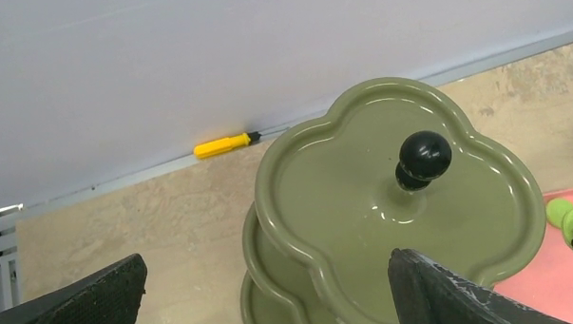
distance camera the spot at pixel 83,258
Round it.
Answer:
21 inches
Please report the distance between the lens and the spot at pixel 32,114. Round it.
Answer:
18 inches
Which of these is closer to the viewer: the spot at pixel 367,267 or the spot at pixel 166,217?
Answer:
The spot at pixel 367,267
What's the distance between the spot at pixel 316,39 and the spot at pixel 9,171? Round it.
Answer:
17 inches
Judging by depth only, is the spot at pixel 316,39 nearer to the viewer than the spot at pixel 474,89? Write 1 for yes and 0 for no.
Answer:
1
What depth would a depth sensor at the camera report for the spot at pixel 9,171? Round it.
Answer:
20 inches
